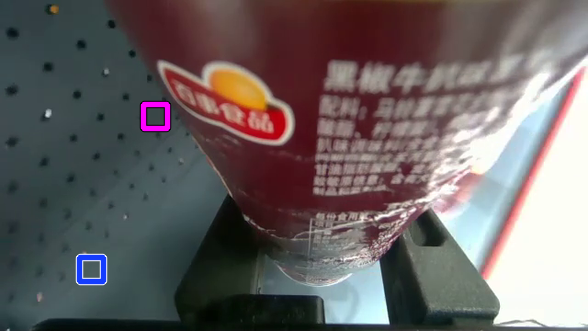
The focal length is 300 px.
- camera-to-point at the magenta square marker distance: 27 cm.
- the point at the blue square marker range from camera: 29 cm.
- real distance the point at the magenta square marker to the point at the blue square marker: 16 cm.
